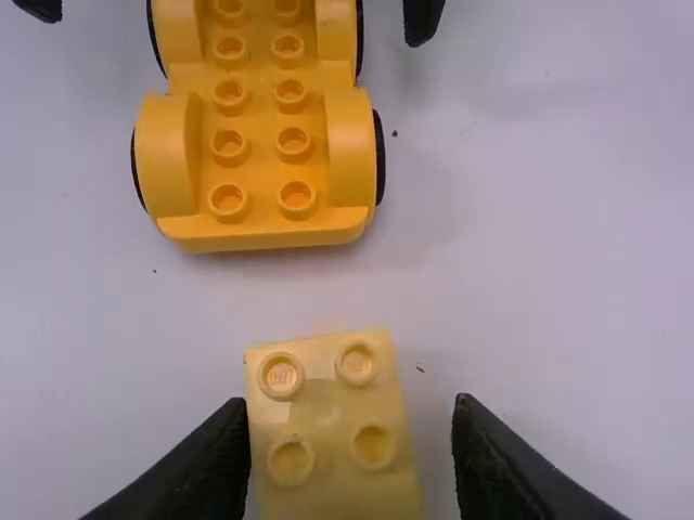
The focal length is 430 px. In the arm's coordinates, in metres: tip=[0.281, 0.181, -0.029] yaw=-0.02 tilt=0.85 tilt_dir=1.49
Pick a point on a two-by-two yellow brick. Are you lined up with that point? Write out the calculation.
Two-by-two yellow brick: pixel (331, 489)
Going straight down, the gripper lands at: (351, 420)
Error right in the picture ≈ -0.005 m
Error up in the picture ≈ -0.013 m
Picture right, in the arm's axes = (cos(yaw), sin(yaw)) = (cos(-0.02), sin(-0.02)) = (1.000, -0.020)
Picture up, in the arm's axes = (-sin(yaw), cos(yaw)) = (0.020, 1.000)
Move = error right × picture right + error up × picture up = -0.005 × (1.000, -0.020) + (-0.013) × (0.020, 1.000) = (-0.005, -0.013) m
Target = tip + move = (0.281, 0.181) + (-0.005, -0.013) = (0.276, 0.168) m
Distance to move = √((-0.005)² + (-0.013)²) = 0.014 m
Lined up (within 0.02 m)? 0.014 < 0.02, so yes
